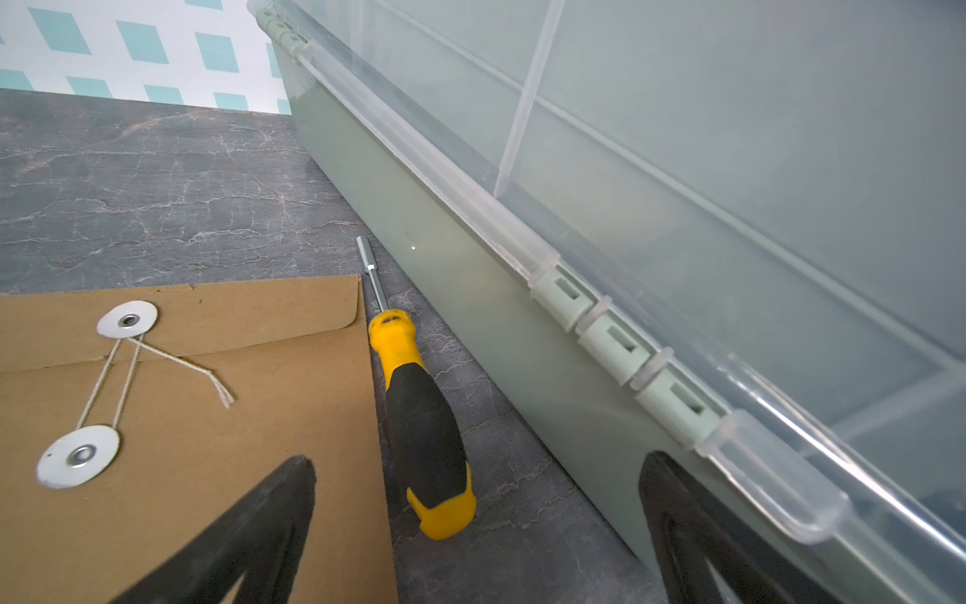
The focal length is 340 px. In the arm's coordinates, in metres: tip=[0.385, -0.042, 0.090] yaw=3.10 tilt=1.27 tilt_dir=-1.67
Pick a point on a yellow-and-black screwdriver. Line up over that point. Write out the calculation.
Yellow-and-black screwdriver: pixel (427, 449)
Where the gripper would land: (449, 542)
Error right in the picture ≈ -0.013 m
Error up in the picture ≈ 0.026 m
Picture right, in the arm's axes = (cos(yaw), sin(yaw)) = (cos(3.10), sin(3.10)) = (-0.999, 0.042)
Picture up, in the arm's axes = (-sin(yaw), cos(yaw)) = (-0.042, -0.999)
Move = error right × picture right + error up × picture up = -0.013 × (-0.999, 0.042) + 0.026 × (-0.042, -0.999) = (0.012, -0.027) m
Goal = tip + move = (0.385, -0.042) + (0.012, -0.027) = (0.397, -0.069) m
Length of the move = √(0.012² + (-0.027)²) = 0.030 m
Lined up already (within 0.02 m)? 0.030 ≥ 0.02, so no
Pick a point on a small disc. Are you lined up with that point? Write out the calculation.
Small disc: pixel (132, 317)
Where the gripper would land: (449, 542)
Error right in the picture ≈ -0.182 m
Error up in the picture ≈ 0.091 m
Picture right, in the arm's axes = (cos(yaw), sin(yaw)) = (cos(3.10), sin(3.10)) = (-0.999, 0.042)
Picture up, in the arm's axes = (-sin(yaw), cos(yaw)) = (-0.042, -0.999)
Move = error right × picture right + error up × picture up = -0.182 × (-0.999, 0.042) + 0.091 × (-0.042, -0.999) = (0.178, -0.099) m
Goal = tip + move = (0.385, -0.042) + (0.178, -0.099) = (0.563, -0.141) m
Length of the move = √(0.178² + (-0.099)²) = 0.204 m
Lined up (within 0.02 m)? 0.204 ≥ 0.02, so no
